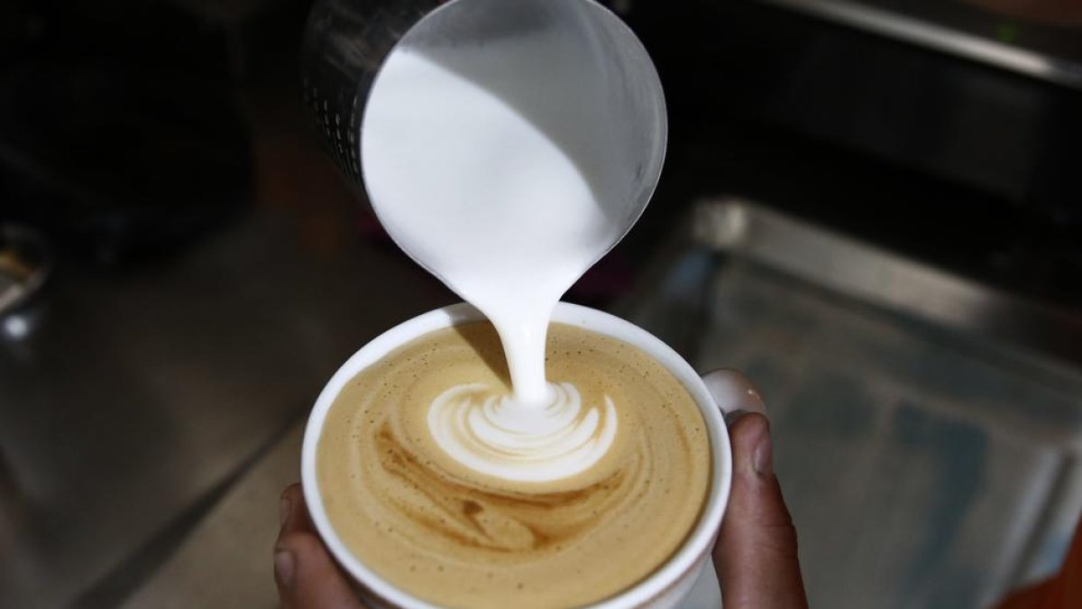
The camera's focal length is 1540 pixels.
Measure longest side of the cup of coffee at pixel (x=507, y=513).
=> 10.4 cm
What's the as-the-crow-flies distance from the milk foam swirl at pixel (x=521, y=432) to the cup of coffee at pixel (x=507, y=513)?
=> 2.9 cm
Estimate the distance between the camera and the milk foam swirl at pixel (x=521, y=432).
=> 39.0 cm
